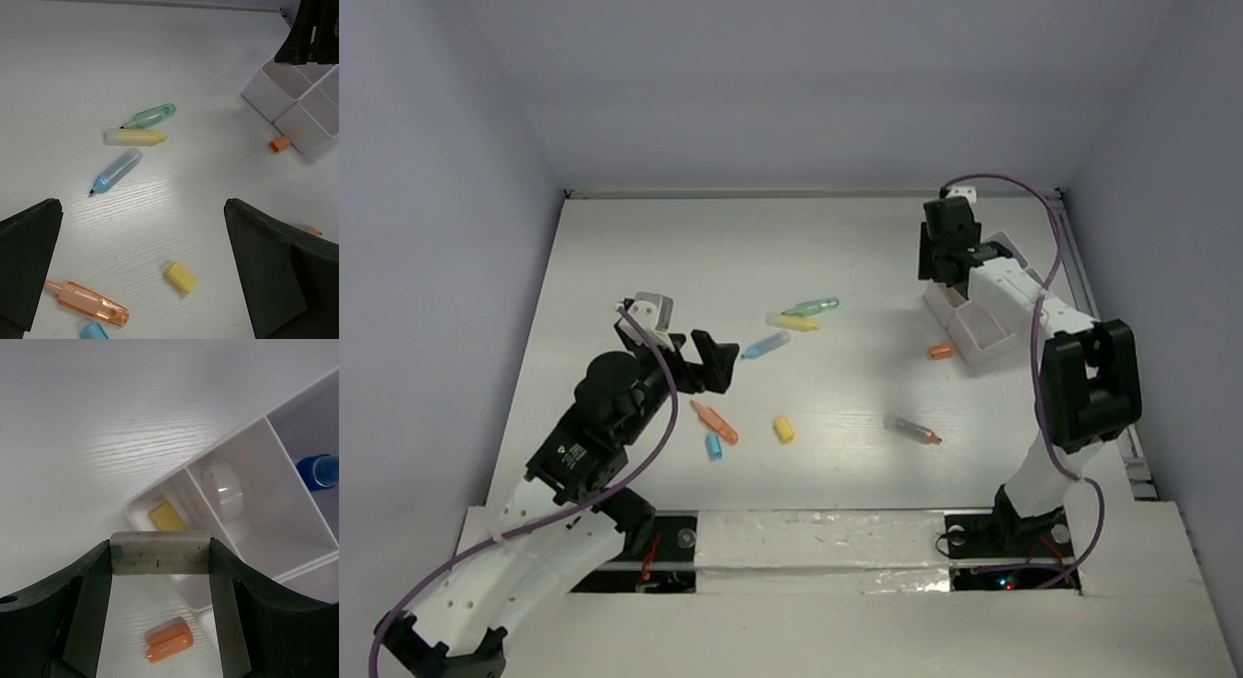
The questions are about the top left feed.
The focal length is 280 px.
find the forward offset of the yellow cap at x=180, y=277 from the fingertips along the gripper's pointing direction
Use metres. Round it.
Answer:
0.04 metres
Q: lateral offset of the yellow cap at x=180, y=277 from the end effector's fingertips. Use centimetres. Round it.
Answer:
right: 4 centimetres
